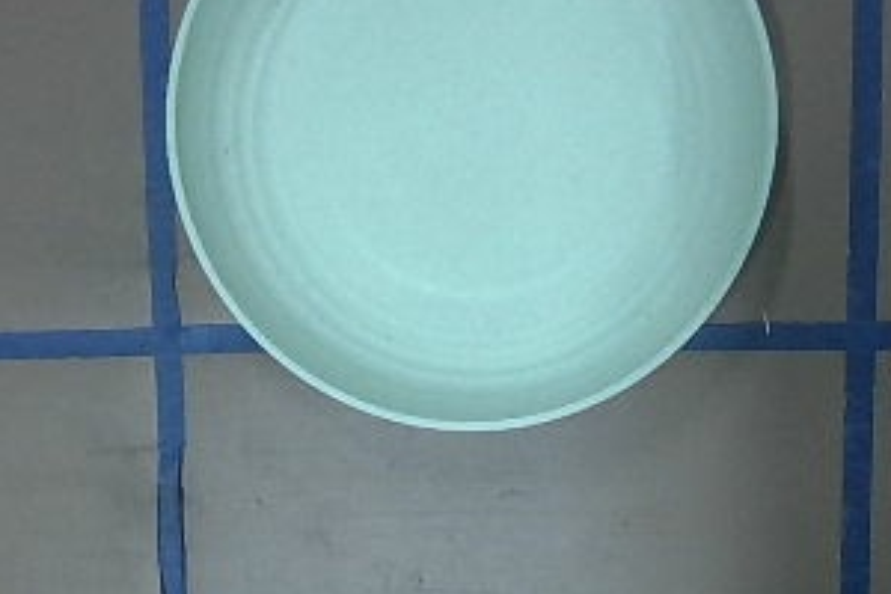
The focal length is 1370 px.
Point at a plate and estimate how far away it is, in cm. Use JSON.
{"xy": [470, 105], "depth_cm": 46.8}
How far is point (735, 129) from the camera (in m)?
0.450
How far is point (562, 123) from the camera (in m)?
0.466
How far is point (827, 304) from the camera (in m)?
0.468
